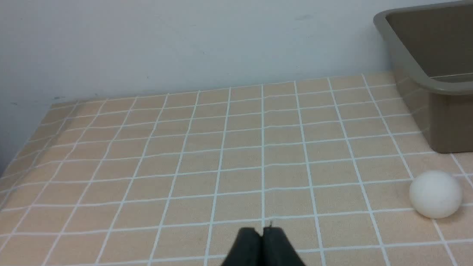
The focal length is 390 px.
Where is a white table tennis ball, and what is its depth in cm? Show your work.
Position in the image: (435, 190)
Endpoints: (435, 170), (435, 218)
Size in the image = 218 - 170 = 48 px
Physical size ≈ 4.0 cm
Distance from the camera = focal length * physical size / size in the image = 390 * 4.0 / 48 = 32.5 cm
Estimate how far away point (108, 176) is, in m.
0.433
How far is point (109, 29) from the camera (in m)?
0.543
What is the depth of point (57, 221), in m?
0.381
